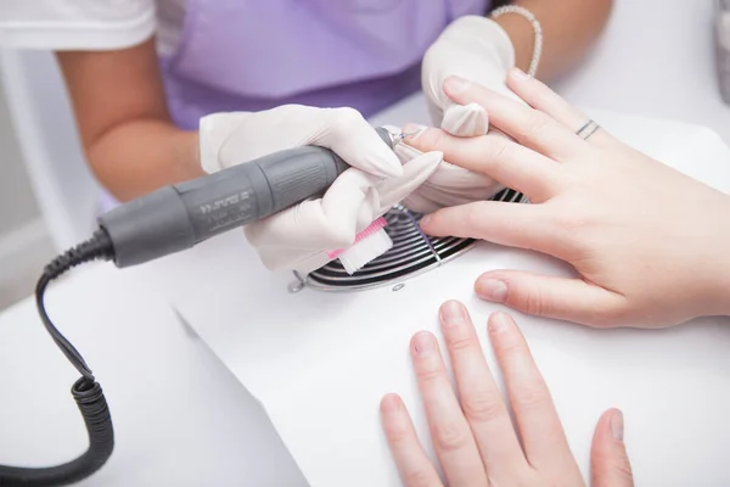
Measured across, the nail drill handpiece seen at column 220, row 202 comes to 1.0 inches.
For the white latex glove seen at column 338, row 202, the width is 4.0 inches.
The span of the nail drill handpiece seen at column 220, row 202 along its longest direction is 5.4 inches.
